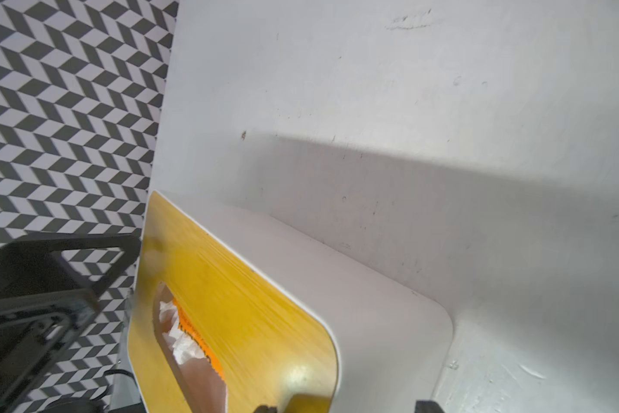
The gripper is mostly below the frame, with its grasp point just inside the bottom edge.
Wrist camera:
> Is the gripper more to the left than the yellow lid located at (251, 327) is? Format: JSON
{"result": false}
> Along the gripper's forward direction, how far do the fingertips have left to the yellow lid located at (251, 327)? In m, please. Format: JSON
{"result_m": 0.026}
